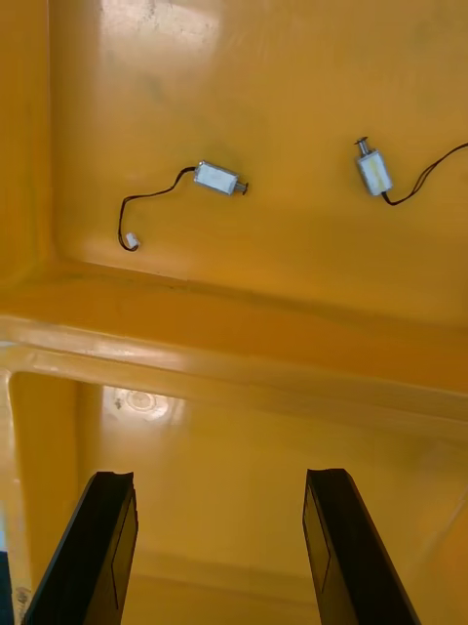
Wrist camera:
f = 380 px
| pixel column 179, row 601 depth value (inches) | 14 |
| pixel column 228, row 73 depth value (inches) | 7 |
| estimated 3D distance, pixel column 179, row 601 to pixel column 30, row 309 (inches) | 13 |
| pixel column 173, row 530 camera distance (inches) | 13 |
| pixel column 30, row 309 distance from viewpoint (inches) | 7 |
